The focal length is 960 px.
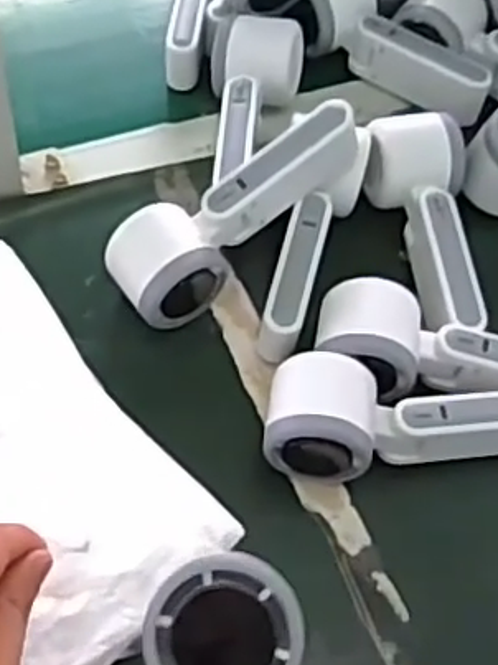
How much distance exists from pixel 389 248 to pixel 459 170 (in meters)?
0.07

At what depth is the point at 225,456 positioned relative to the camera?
54.2 cm

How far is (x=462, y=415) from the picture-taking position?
1.721 ft

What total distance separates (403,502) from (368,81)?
1.033 ft

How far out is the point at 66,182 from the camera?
2.092 ft

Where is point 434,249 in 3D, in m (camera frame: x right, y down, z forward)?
(0.111, -0.049, 0.588)

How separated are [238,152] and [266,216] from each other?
0.210ft

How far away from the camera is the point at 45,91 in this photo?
708 millimetres

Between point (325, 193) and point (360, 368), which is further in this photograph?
point (325, 193)

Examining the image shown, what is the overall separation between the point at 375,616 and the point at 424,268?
0.22 meters

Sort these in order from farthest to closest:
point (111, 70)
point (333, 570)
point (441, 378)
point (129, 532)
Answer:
point (111, 70), point (441, 378), point (333, 570), point (129, 532)

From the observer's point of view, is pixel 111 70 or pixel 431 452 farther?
pixel 111 70

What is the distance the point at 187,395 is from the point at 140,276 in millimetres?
75

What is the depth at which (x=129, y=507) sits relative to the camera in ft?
1.56

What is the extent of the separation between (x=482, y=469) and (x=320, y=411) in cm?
14.0

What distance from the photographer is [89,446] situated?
490 millimetres

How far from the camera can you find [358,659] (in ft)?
1.61

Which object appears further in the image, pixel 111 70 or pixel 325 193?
pixel 111 70

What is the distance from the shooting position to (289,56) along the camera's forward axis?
0.67 m

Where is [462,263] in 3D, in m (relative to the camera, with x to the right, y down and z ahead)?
(0.127, -0.041, 0.582)

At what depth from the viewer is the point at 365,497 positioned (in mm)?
595

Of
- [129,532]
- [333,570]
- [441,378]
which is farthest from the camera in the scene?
[441,378]

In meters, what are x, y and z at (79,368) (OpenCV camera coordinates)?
(-0.092, 0.020, 0.514)
